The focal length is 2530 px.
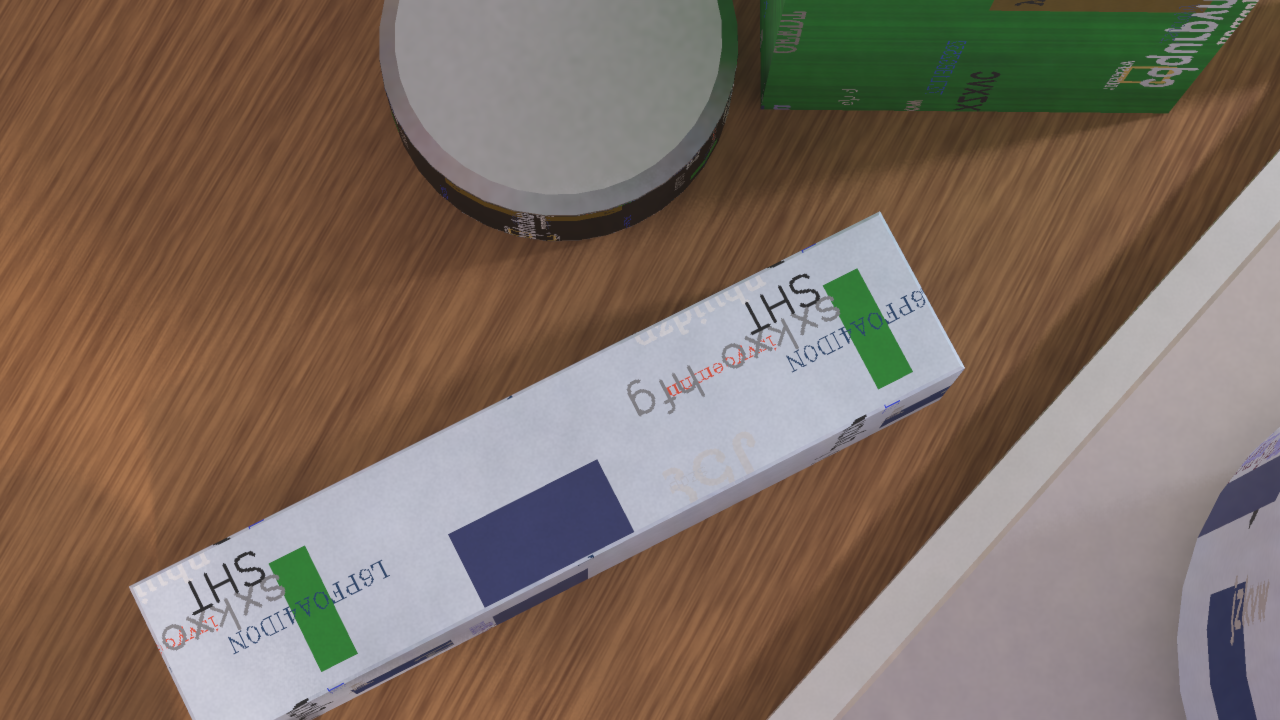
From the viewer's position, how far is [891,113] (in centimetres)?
62.9

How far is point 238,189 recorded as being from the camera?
623 mm

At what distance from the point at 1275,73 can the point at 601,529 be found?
211 millimetres

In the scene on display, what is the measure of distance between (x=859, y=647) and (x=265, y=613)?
0.450 ft

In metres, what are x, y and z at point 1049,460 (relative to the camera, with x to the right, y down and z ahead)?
(0.097, 0.024, 0.598)

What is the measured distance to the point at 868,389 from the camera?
571 millimetres

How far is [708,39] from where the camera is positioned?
0.596 meters

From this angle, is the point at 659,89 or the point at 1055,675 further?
the point at 659,89

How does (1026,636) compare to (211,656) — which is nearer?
(1026,636)

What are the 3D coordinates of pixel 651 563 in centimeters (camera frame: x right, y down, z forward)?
(0.3, 4.9, 60.8)

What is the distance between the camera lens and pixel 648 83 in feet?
1.947

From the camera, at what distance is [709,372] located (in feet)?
1.874

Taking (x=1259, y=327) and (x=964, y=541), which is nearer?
(x=1259, y=327)

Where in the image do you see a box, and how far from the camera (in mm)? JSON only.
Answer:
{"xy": [552, 484], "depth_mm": 566}

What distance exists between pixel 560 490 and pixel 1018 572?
10.68 inches

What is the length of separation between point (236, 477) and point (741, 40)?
6.49 inches

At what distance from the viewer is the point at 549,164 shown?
590 mm

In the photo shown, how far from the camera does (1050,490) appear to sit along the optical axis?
30.4 centimetres
